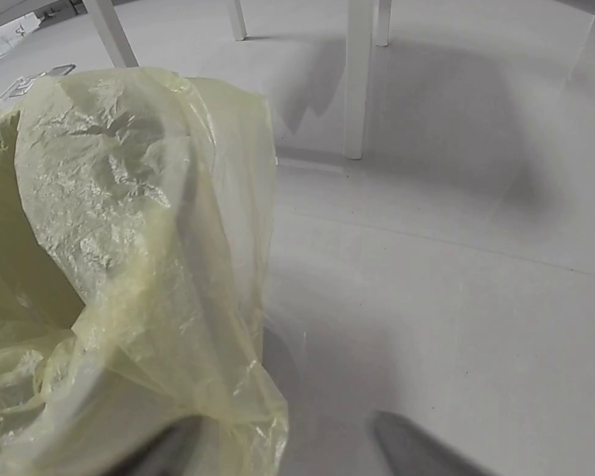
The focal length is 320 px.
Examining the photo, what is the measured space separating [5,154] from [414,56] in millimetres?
687

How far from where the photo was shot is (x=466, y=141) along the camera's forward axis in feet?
1.44

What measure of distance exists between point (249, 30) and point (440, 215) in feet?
2.22

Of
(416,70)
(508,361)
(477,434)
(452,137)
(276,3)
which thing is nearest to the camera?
(477,434)

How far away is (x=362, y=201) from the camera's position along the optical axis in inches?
15.43

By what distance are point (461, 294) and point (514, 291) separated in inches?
2.66

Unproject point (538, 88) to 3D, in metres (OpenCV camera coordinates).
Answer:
(0.491, -0.308, 0.521)

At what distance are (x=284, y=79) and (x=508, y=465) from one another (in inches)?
25.73

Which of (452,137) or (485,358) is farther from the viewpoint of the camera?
(452,137)

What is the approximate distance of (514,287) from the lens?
1.026ft

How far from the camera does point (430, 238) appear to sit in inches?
13.99

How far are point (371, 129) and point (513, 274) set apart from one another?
0.28 metres

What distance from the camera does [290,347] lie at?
0.30 metres

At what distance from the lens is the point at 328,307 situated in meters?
0.32

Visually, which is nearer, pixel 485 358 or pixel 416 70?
pixel 485 358

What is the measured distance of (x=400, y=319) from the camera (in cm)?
30.8

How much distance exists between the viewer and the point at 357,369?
28.5 cm

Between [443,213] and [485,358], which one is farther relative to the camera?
[443,213]

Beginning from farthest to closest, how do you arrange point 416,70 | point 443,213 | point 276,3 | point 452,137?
1. point 276,3
2. point 416,70
3. point 452,137
4. point 443,213

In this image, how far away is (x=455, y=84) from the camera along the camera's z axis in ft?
1.72

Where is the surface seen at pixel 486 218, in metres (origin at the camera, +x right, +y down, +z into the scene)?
(0.237, -0.026, 0.365)

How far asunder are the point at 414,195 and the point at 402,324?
17.1 cm

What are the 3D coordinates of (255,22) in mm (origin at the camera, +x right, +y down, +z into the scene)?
(-106, -576, 750)
